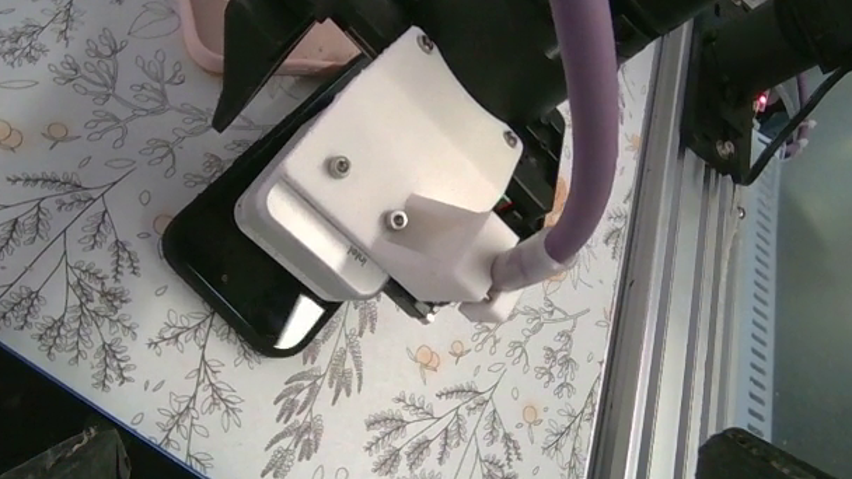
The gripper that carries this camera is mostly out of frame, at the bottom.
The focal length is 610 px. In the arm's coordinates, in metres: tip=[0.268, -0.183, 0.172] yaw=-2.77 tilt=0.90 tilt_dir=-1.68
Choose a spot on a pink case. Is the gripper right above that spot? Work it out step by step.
Pink case: pixel (208, 20)
Where the gripper would land: (198, 462)
Gap right in the picture: about -0.016 m
Gap up in the picture: about 0.196 m
Picture right, in the arm's axes = (cos(yaw), sin(yaw)) = (cos(-2.77), sin(-2.77)) = (-0.932, -0.363)
Picture up, in the arm's axes = (-sin(yaw), cos(yaw)) = (0.363, -0.932)
Move = gap right * picture right + gap up * picture up = -0.016 * (-0.932, -0.363) + 0.196 * (0.363, -0.932) = (0.086, -0.177) m
Goal = tip + move = (0.268, -0.183) + (0.086, -0.177) = (0.354, -0.360) m
Distance to move = sqrt(0.086^2 + (-0.177)^2) = 0.197 m
Lined up (within 0.02 m)? 0.197 >= 0.02, so no
